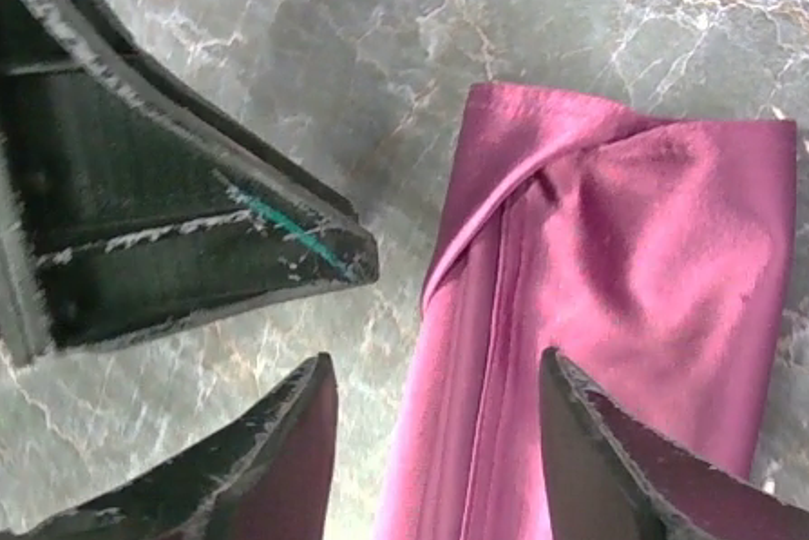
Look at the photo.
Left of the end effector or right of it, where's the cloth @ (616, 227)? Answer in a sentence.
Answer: The cloth @ (616, 227) lies to the gripper's right.
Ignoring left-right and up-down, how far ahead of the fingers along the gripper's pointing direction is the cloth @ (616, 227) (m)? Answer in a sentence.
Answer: Along where the gripper points, the separation between its tips and the cloth @ (616, 227) is 0.048 m.
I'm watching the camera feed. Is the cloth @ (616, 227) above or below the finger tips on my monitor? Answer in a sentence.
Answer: In the picture, the cloth @ (616, 227) is above the finger tips.
